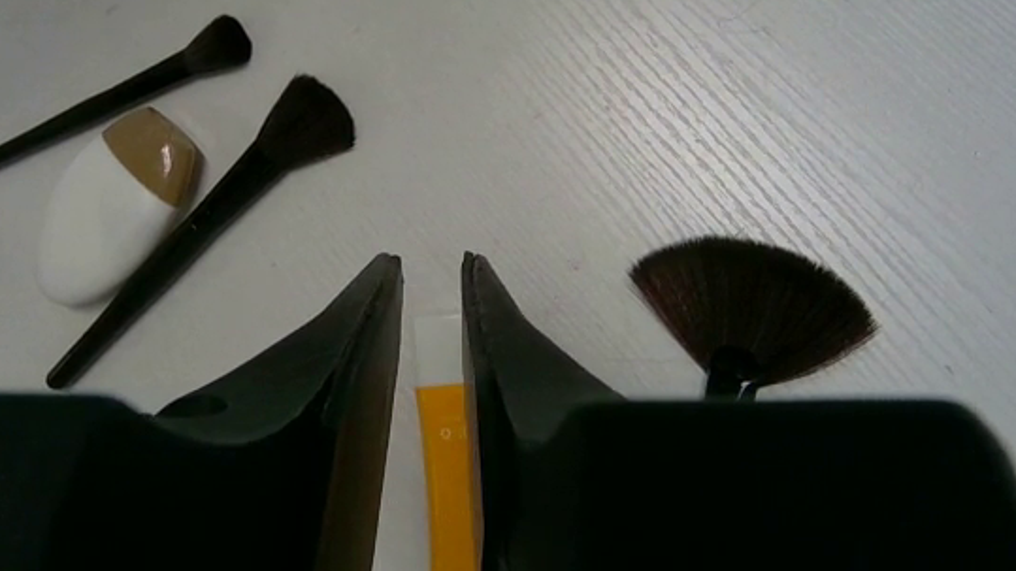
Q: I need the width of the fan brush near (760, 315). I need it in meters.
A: 0.054 m
